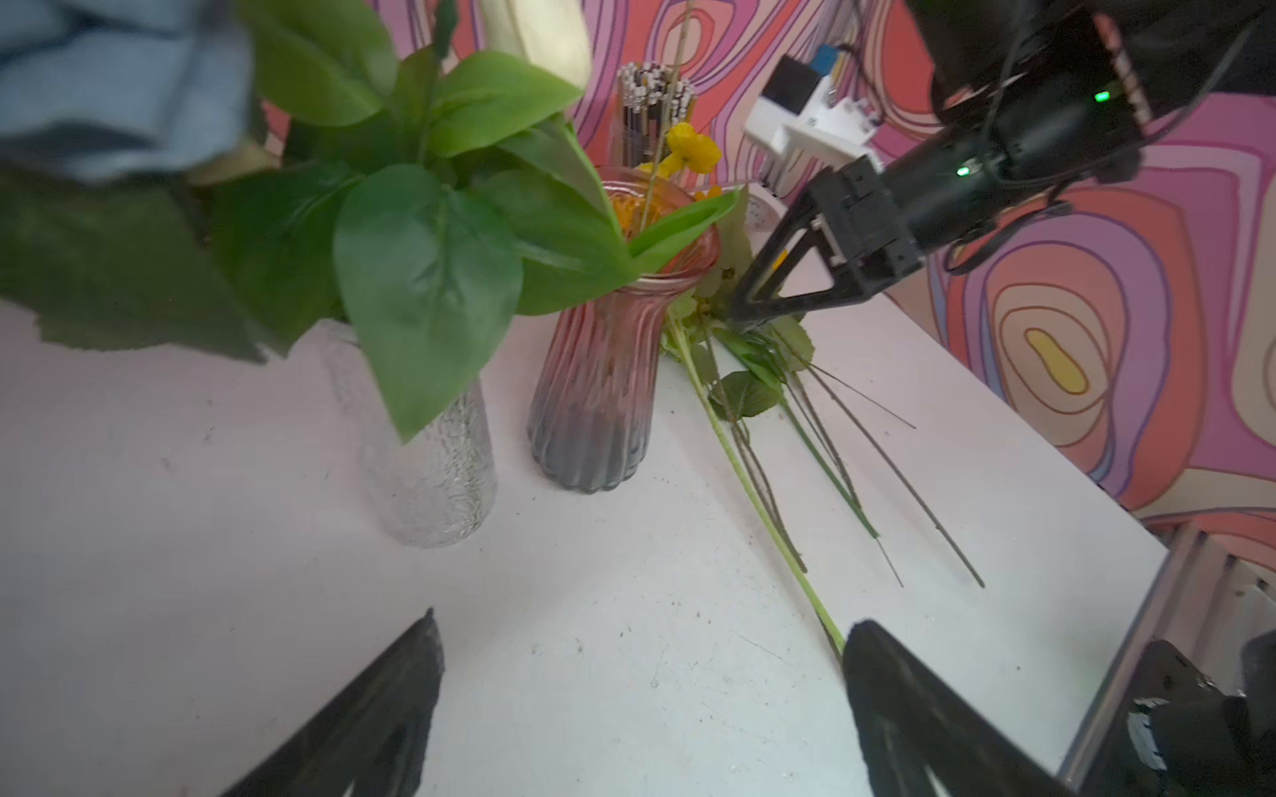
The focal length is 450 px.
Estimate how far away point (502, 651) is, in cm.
29.5
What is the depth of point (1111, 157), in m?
0.218
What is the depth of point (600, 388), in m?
0.290
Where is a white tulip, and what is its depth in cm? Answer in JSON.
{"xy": [538, 31], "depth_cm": 12.8}
